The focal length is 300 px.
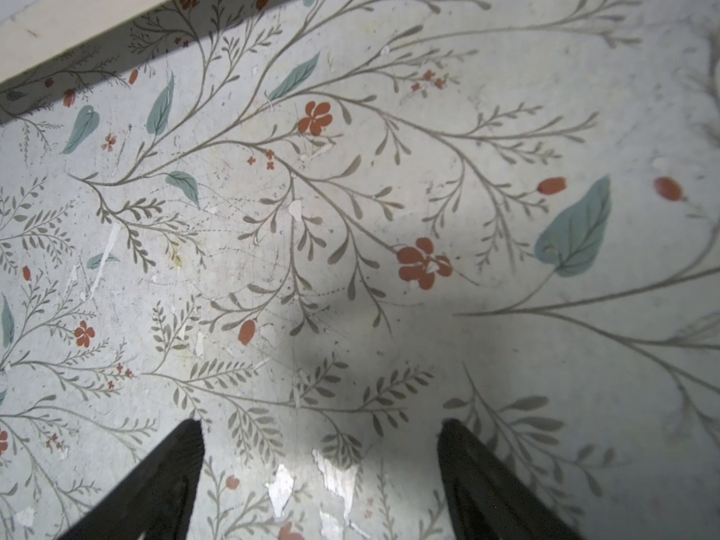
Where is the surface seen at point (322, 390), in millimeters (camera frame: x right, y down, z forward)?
(-16, 45, 123)

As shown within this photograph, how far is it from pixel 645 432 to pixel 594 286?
0.138 feet

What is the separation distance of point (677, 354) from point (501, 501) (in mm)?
77

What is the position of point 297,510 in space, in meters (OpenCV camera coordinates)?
(-0.026, 0.090, 0.121)

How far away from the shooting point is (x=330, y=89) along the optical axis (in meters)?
0.131

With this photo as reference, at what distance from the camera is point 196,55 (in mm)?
147

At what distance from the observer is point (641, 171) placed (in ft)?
0.358

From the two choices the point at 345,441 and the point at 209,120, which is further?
the point at 209,120

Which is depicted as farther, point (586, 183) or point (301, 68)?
point (301, 68)

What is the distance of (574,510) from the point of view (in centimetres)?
10.6

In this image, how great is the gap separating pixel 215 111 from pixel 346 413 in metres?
0.145

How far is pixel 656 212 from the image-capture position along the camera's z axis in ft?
0.353

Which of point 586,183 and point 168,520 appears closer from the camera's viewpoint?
point 168,520

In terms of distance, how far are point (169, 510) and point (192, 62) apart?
0.181 meters

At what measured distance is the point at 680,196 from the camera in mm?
107

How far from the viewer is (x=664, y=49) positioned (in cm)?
11.0

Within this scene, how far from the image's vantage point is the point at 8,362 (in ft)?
0.517

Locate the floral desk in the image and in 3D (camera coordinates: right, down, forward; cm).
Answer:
(326, 234), at (-1.5, -1.4, 12.7)
